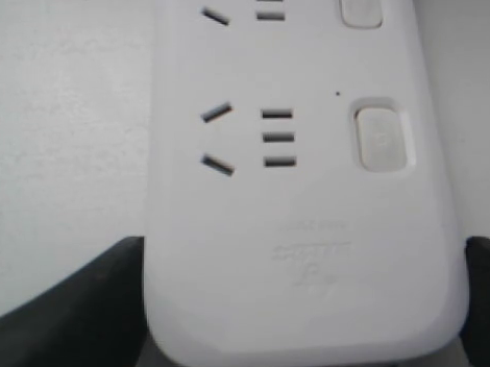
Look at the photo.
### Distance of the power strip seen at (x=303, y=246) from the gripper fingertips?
I estimate 1.3 centimetres.

